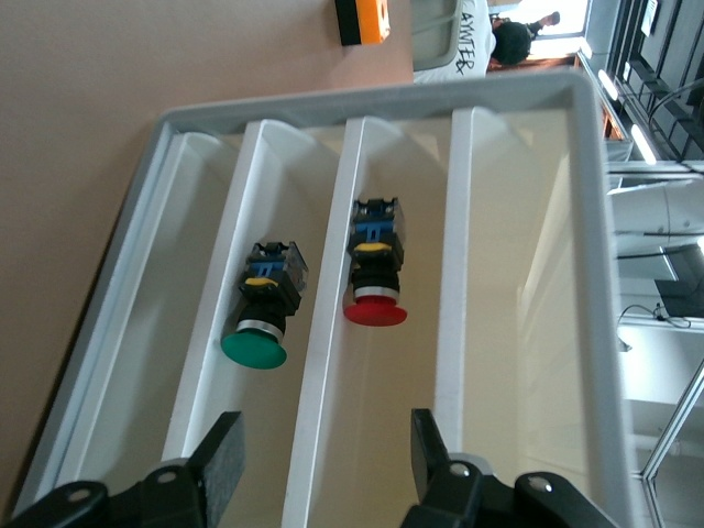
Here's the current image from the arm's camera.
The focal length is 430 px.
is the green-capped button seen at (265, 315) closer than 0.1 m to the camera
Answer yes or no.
No
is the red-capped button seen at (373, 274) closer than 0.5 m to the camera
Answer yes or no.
Yes
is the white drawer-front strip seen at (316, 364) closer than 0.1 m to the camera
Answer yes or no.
No
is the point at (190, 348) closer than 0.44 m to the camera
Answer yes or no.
Yes
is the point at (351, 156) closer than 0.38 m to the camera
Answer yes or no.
Yes
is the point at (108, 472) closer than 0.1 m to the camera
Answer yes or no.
No
